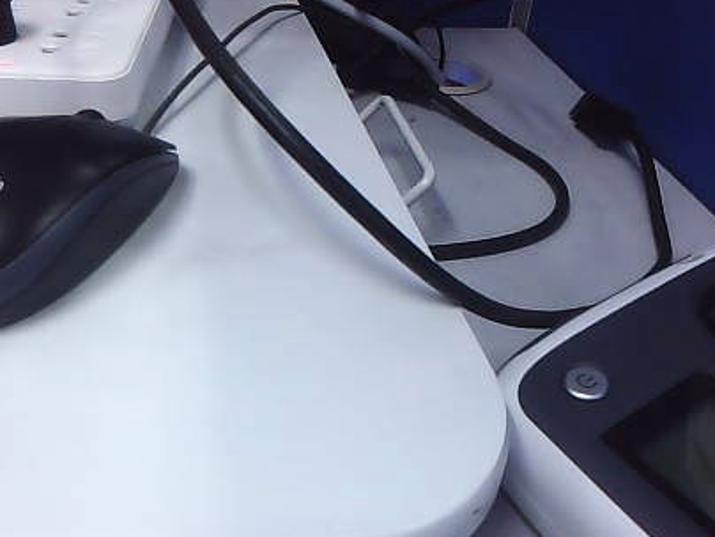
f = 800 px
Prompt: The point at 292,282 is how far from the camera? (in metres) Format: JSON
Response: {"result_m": 0.242}

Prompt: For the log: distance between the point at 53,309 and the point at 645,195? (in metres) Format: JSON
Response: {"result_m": 0.317}

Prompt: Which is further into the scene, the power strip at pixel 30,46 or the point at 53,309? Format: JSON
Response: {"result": "power strip at pixel 30,46"}

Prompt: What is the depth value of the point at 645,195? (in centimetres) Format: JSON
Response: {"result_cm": 42.9}

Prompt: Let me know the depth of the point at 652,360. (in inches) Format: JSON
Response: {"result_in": 9.6}

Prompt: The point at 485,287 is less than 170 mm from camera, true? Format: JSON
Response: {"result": false}

